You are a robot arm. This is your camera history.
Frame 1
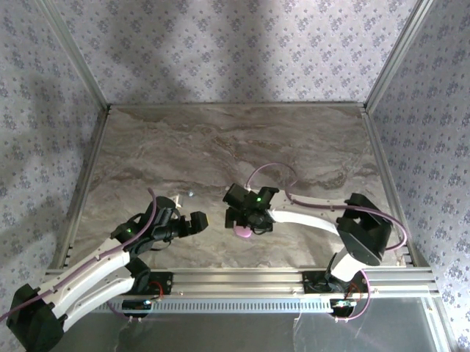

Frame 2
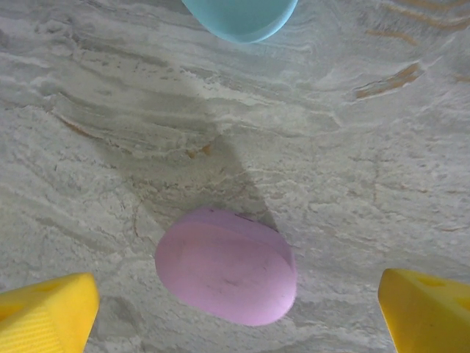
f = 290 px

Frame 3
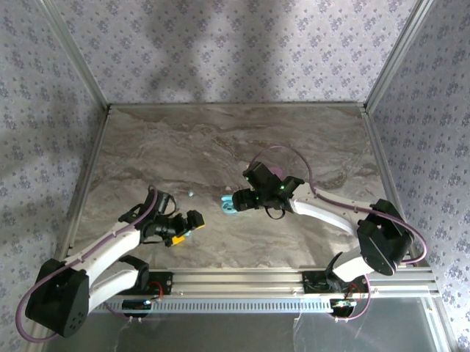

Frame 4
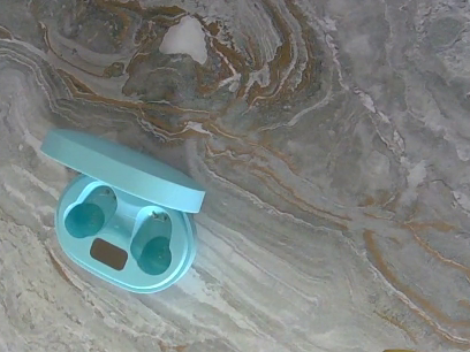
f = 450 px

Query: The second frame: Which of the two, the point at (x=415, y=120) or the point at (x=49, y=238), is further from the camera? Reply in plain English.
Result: Of the point at (x=415, y=120) and the point at (x=49, y=238), the camera is farther from the point at (x=49, y=238).
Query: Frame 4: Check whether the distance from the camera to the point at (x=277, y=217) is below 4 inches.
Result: No.
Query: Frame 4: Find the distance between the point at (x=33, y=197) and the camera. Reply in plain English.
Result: Relative to the camera, the point at (x=33, y=197) sits at a depth of 7.8 inches.
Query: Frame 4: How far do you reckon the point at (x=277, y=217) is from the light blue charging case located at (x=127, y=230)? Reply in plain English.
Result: The vector from the point at (x=277, y=217) to the light blue charging case located at (x=127, y=230) has a length of 2.3 inches.
